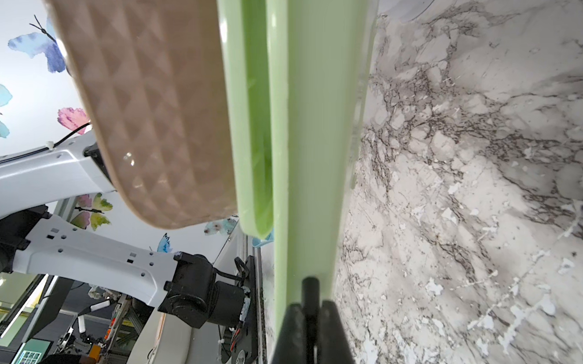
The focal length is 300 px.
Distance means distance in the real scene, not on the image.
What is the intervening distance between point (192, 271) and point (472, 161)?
42.5 centimetres

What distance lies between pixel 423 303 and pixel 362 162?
0.646ft

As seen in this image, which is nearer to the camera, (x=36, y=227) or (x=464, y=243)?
(x=464, y=243)

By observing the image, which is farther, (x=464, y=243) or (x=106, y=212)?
(x=106, y=212)

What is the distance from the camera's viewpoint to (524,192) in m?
0.214

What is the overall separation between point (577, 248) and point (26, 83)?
0.884 metres

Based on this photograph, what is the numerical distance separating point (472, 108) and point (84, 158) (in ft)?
1.266

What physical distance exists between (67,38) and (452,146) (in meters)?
0.299

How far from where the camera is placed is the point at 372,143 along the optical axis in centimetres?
40.7

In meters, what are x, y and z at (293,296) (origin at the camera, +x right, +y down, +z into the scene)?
(0.001, 0.035, 0.103)

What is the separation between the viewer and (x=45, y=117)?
65.8cm

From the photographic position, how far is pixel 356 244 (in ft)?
1.187

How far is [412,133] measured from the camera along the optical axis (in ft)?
1.115

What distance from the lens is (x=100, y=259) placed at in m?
0.432

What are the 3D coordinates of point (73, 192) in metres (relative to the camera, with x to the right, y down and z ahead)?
(-0.236, 0.009, 0.332)

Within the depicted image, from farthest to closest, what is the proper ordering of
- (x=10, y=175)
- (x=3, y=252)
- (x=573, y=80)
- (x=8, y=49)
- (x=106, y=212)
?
(x=106, y=212) → (x=8, y=49) → (x=3, y=252) → (x=10, y=175) → (x=573, y=80)

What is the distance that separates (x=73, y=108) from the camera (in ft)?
2.146

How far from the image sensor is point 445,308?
0.785 ft

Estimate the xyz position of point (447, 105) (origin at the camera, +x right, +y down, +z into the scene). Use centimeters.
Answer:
(16.8, -7.8, 30.6)

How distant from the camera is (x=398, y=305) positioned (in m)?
0.279

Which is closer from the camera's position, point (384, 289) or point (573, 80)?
point (573, 80)

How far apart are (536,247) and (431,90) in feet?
0.649

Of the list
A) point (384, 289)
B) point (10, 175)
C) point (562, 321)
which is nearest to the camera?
point (562, 321)
